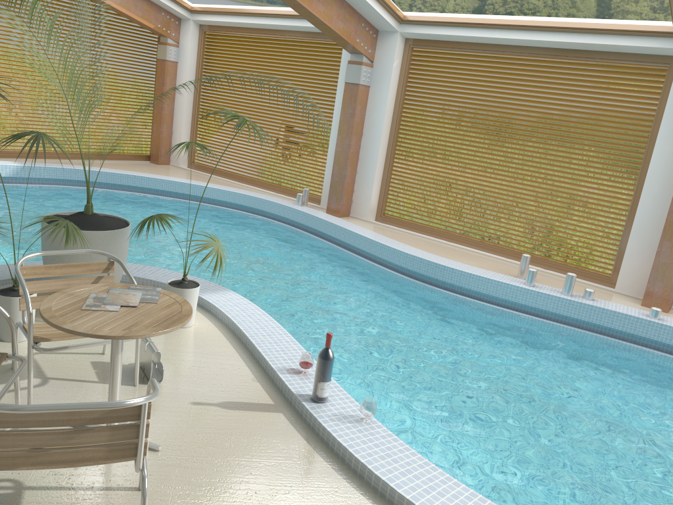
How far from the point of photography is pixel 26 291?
10.2 ft

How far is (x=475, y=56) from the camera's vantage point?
8.91 metres

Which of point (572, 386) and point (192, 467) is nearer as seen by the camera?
point (192, 467)

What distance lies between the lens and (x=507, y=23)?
314 inches

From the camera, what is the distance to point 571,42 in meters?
7.64

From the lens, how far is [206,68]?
12519mm

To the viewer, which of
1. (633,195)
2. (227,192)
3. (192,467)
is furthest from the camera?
(227,192)

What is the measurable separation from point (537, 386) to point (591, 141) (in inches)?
174

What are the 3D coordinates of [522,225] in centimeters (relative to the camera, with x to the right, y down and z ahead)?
(522, -77, 1639)

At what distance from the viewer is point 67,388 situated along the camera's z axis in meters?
3.41

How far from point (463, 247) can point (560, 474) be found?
532 centimetres

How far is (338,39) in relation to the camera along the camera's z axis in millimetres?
8859

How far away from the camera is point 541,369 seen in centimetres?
542

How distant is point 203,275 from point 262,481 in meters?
4.04

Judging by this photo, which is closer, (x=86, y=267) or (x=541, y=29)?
(x=86, y=267)

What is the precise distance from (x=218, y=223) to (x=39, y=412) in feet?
24.3

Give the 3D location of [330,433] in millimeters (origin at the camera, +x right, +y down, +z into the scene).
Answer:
(-31, 1001, 3221)

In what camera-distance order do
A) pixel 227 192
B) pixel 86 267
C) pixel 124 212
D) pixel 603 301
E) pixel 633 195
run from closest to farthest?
pixel 86 267
pixel 603 301
pixel 633 195
pixel 124 212
pixel 227 192

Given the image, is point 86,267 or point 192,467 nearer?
point 192,467

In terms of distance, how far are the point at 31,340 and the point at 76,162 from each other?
927 centimetres

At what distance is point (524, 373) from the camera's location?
5272mm

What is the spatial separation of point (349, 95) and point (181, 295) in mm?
5962

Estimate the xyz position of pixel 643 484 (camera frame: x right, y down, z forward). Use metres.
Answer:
(2.01, 1.51, 3.81)
